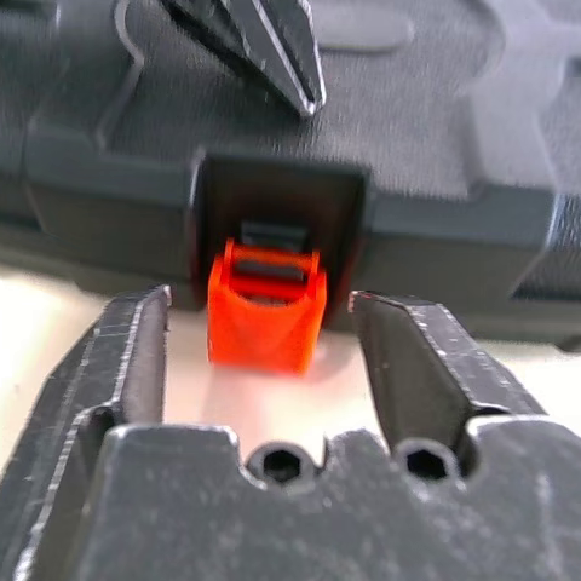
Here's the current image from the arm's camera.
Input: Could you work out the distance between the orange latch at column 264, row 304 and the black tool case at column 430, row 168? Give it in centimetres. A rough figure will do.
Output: 5
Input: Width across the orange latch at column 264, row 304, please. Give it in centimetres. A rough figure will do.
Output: 3
